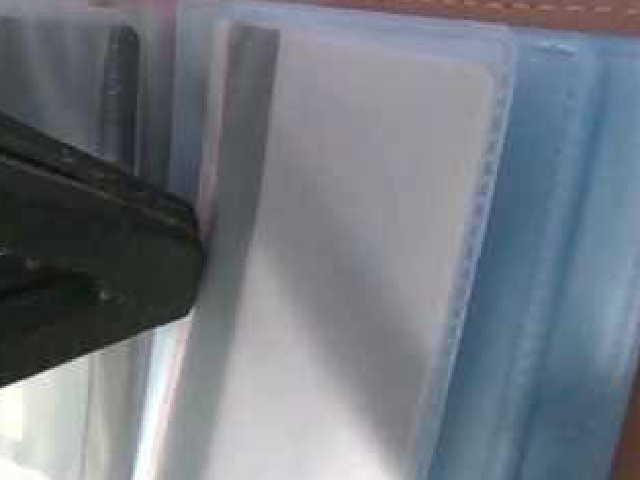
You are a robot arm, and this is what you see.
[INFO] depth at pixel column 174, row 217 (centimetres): 13
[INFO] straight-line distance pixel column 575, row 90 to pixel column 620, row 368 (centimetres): 3
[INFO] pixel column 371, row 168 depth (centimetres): 10
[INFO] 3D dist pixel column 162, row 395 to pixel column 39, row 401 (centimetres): 4
